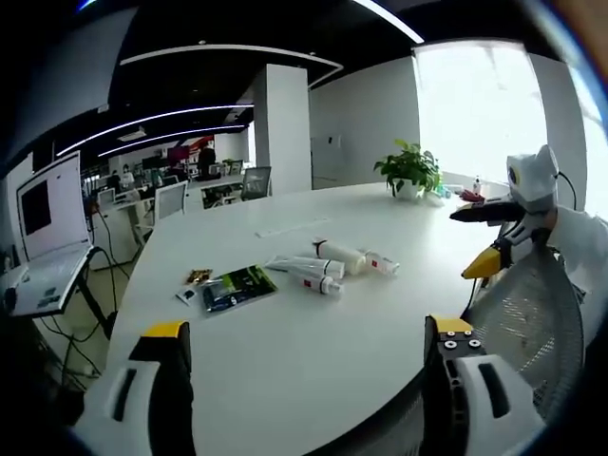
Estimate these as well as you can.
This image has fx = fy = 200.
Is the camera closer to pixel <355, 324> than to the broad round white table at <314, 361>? nope
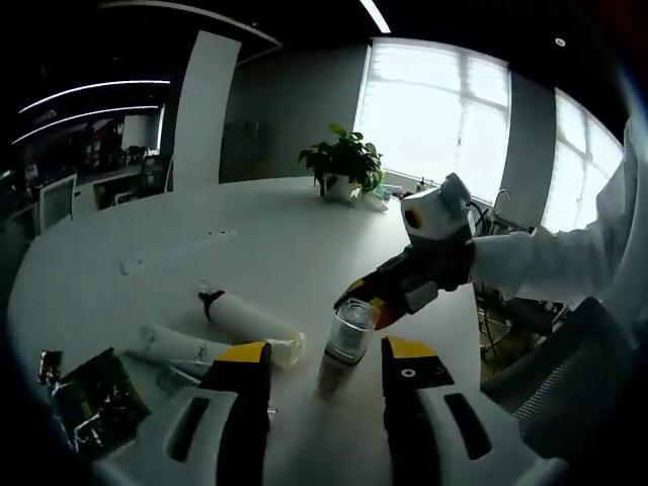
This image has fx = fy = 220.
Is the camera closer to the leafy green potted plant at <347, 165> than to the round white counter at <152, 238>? nope
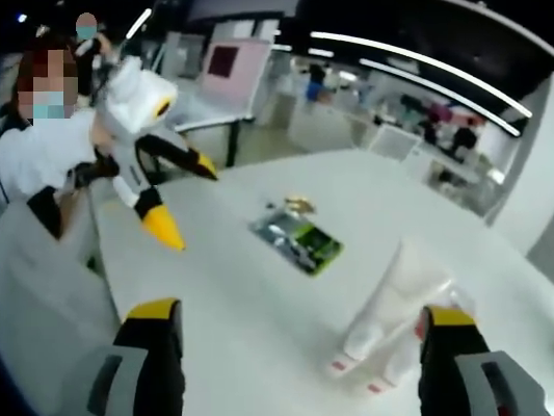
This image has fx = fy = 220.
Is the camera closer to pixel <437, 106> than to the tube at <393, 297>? nope
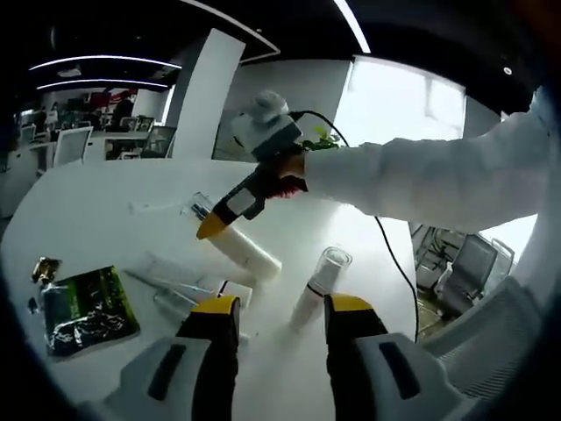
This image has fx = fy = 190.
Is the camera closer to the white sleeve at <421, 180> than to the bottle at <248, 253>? yep
